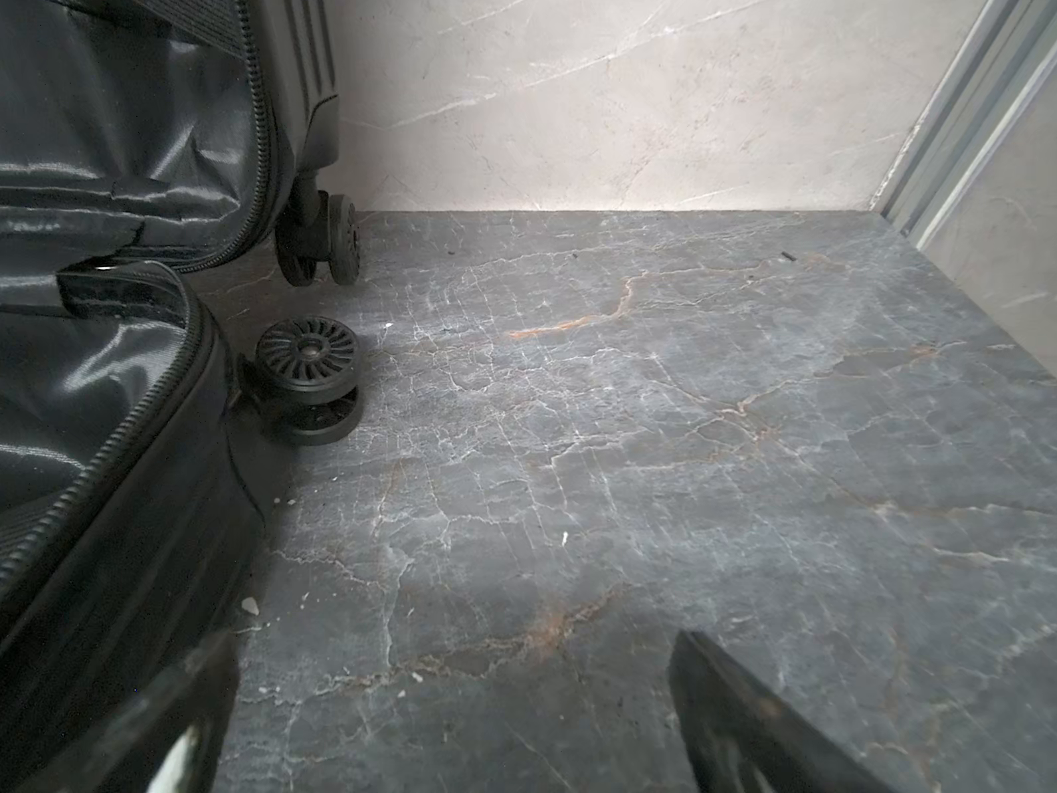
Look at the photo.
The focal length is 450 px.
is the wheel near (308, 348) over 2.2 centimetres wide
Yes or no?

yes

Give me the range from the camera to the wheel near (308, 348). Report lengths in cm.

22.7

